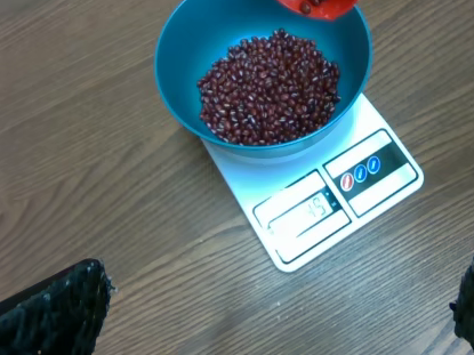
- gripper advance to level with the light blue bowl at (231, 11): 0.289 meters
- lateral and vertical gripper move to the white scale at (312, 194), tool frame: Right 0.021 meters / down 0.105 meters
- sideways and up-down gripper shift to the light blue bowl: Left 0.053 meters / up 0.037 meters
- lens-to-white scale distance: 0.324 meters
